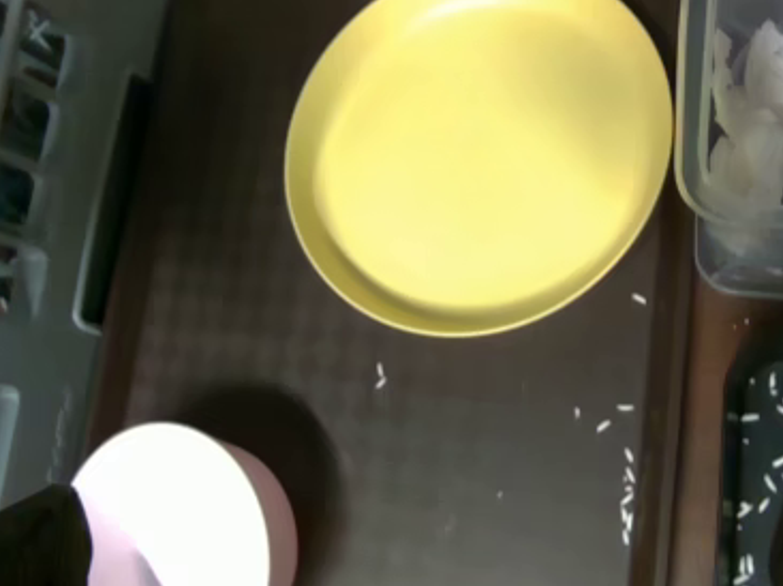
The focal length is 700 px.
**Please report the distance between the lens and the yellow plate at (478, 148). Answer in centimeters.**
33.9 centimeters

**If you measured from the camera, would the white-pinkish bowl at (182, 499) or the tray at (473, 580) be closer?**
the tray

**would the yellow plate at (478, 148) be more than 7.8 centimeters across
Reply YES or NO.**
YES

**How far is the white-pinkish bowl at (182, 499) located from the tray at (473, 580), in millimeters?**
153 millimeters

